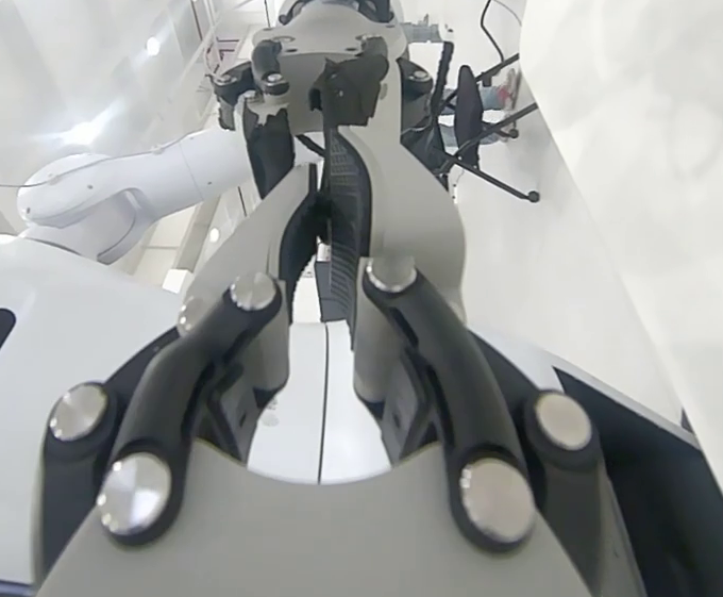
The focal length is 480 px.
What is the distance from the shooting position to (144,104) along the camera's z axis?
510.6cm

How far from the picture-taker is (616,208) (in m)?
0.359

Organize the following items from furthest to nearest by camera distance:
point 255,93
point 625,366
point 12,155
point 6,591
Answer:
point 12,155 → point 625,366 → point 6,591 → point 255,93

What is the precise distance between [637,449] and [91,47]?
5465 mm

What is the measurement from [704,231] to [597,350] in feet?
6.269

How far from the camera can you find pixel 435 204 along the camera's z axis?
99mm

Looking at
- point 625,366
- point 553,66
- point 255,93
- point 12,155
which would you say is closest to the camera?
point 255,93

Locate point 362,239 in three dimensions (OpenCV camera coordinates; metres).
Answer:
(0.000, -0.013, 0.100)

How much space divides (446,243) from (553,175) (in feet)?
8.392

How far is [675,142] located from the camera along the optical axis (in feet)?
0.932

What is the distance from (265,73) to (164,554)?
15.3 cm

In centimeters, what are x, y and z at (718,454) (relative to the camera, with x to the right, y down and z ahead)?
(18.1, 7.1, 29.5)

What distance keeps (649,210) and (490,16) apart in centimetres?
331.7

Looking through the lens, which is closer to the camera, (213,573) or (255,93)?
(213,573)

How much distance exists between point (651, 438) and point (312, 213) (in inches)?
25.66

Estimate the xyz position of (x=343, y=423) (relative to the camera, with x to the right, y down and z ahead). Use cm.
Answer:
(-1.5, 8.3, 38.8)

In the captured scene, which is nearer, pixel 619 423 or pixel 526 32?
pixel 526 32

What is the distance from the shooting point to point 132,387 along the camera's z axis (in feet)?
0.261

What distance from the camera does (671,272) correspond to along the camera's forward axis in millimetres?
308

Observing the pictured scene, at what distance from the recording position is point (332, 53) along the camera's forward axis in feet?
0.579

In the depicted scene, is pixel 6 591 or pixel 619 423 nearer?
pixel 6 591

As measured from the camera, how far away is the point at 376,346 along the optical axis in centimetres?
9.2

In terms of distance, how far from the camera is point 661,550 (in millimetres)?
646
